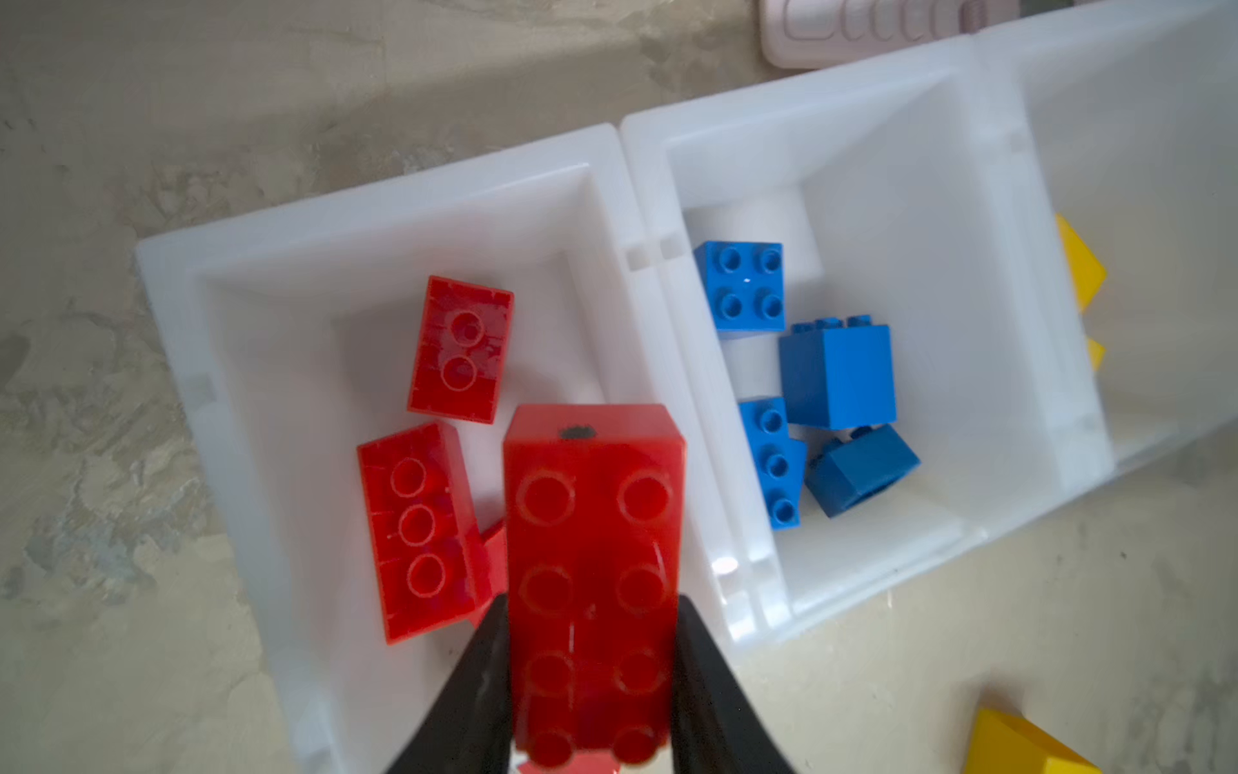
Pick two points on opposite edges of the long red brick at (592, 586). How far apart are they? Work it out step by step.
Actual size ≈ 3.1 cm
Opposite edges: (508, 586), (677, 586)
Apparent size = 677 - 508 = 169 px
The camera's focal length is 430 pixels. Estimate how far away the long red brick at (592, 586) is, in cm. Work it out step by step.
Depth = focal length × actual size / apparent size = 430 × 3.1 / 169 = 7.9 cm
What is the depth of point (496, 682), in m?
0.07
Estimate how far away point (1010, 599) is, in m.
0.23
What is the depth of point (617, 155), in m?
0.12
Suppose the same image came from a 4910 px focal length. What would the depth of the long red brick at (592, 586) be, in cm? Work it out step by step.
Depth = focal length × actual size / apparent size = 4910 × 3.1 / 169 = 90.1 cm
